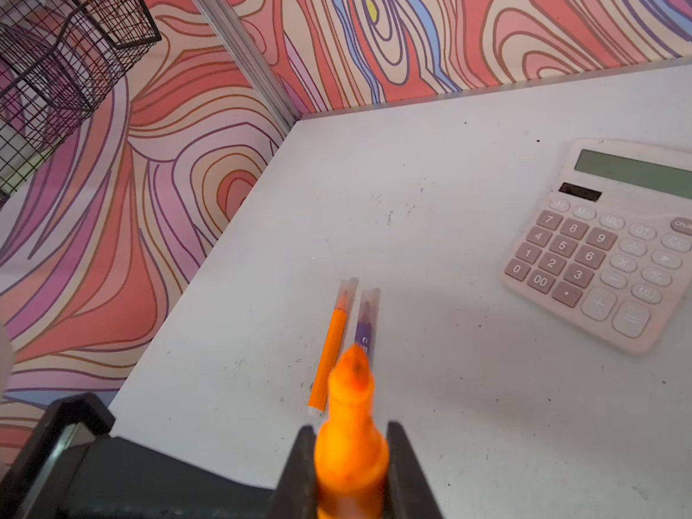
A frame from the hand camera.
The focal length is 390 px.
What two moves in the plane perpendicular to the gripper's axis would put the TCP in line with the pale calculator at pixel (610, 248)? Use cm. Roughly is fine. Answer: right: 21 cm, down: 7 cm
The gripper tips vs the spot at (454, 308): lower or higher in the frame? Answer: lower
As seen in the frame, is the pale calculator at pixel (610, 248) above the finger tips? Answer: yes
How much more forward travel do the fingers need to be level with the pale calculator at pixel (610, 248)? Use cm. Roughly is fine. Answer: roughly 20 cm
